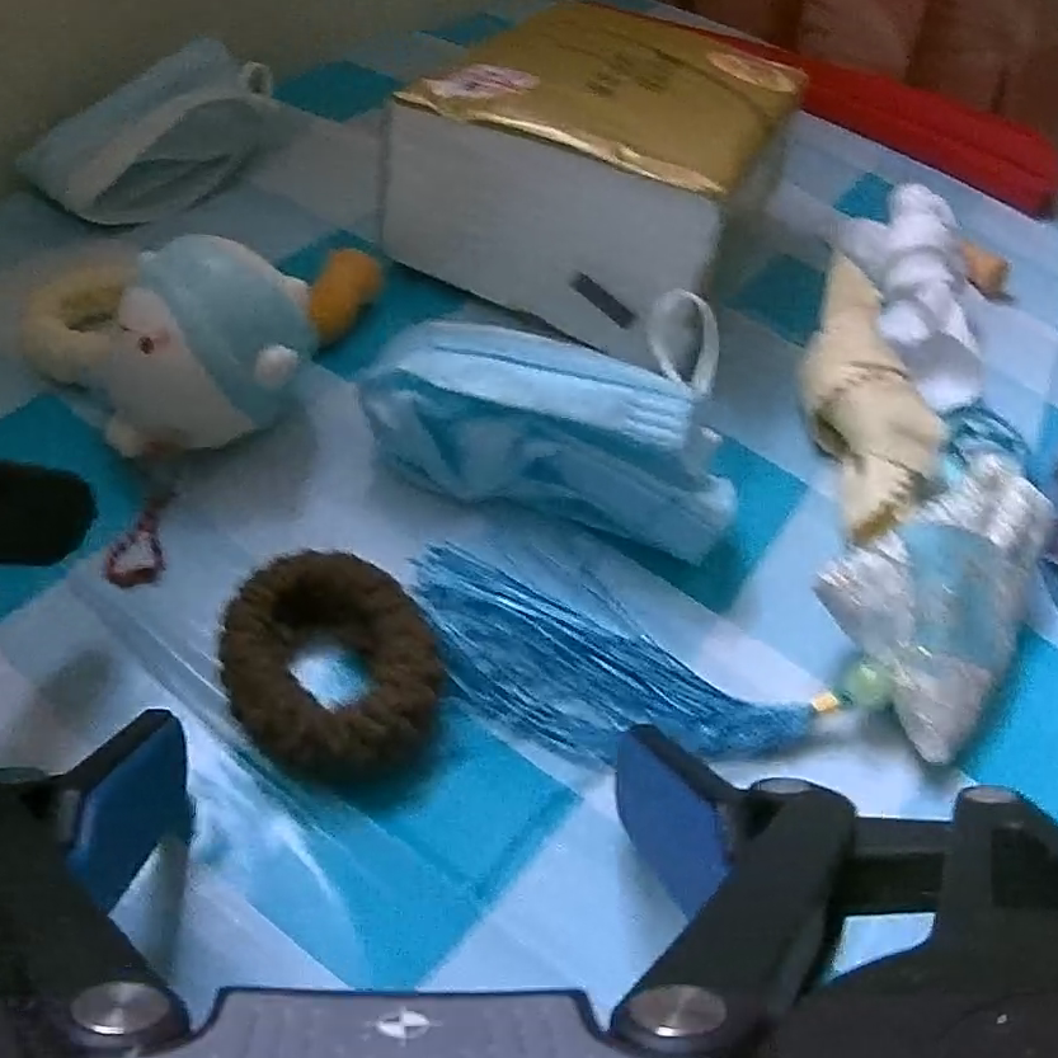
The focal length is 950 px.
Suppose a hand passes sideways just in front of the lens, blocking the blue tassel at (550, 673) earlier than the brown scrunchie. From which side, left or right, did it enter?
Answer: right
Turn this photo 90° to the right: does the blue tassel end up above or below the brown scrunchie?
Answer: below
